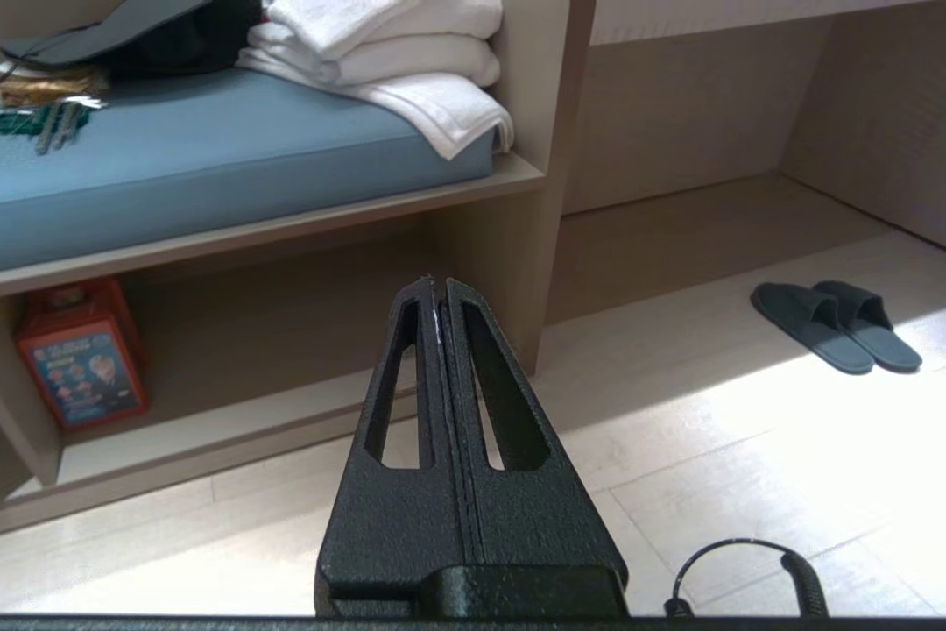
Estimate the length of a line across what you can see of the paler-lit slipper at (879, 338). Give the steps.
Physical span ≈ 22.5 cm
Edge pixels: (840, 281), (902, 372)
Apparent span = √((902 − 840)² + (372 − 281)²) = 110 px
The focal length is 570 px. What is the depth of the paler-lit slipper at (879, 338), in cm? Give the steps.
Depth = focal length × physical span / apparent span = 570 × 22.5 / 110 = 116.6 cm
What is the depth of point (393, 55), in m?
0.783
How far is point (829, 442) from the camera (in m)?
0.954
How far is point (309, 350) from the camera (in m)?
1.053
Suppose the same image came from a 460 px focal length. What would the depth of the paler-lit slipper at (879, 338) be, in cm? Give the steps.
Depth = focal length × physical span / apparent span = 460 × 22.5 / 110 = 94.1 cm
